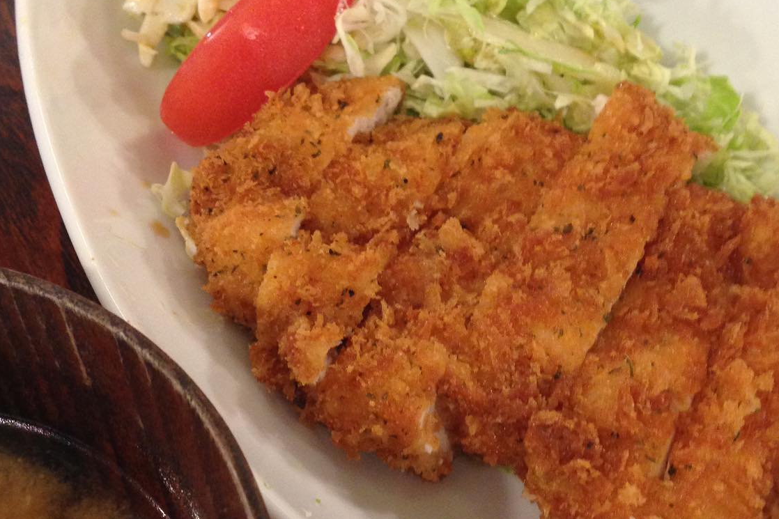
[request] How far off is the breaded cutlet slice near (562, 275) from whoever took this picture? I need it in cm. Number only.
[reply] 27.4
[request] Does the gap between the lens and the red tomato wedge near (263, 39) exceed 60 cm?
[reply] no
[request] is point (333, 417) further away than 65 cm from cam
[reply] no
